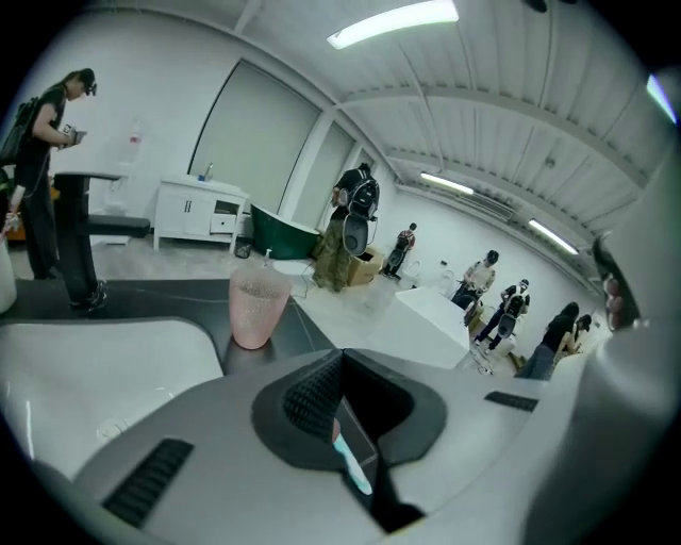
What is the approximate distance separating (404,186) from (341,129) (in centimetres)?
253.6

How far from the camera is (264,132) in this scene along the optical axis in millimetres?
1778

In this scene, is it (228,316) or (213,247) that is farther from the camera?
(213,247)

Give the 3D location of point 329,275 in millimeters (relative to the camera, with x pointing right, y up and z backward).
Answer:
(-140, -42, -2196)

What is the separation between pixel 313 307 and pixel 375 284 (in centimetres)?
191.5

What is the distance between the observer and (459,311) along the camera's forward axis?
192.4 centimetres

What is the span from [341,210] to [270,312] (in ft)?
5.849

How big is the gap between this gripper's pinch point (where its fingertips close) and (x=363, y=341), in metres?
1.598

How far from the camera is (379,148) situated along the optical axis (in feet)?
9.651

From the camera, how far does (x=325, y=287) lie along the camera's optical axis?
2222 millimetres

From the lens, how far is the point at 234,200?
63.61 inches

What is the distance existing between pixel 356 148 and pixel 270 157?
5.938 feet

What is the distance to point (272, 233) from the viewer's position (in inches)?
83.14

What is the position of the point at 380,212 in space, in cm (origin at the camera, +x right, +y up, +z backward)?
(124.5, 182.3, -463.4)

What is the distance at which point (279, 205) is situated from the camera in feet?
8.758

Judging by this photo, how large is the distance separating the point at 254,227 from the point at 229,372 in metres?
2.312

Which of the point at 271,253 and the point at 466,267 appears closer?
the point at 271,253

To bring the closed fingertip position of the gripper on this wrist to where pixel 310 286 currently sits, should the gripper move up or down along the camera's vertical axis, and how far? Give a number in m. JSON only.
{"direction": "down", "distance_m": 0.141}

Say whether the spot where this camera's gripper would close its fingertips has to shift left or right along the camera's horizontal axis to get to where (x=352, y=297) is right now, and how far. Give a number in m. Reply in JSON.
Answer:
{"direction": "right", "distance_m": 0.187}

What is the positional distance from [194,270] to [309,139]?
8.569 feet

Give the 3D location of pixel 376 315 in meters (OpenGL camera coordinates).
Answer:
(0.504, -0.599, -2.132)

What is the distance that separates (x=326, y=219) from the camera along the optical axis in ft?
11.202

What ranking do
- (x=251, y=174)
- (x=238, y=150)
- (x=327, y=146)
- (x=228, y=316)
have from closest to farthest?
(x=228, y=316) → (x=238, y=150) → (x=251, y=174) → (x=327, y=146)

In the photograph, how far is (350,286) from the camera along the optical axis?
104.63 inches

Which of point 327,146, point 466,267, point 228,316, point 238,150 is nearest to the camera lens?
point 228,316

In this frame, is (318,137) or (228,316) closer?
(228,316)

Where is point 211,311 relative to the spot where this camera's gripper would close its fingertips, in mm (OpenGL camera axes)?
(-226, -13, -116)
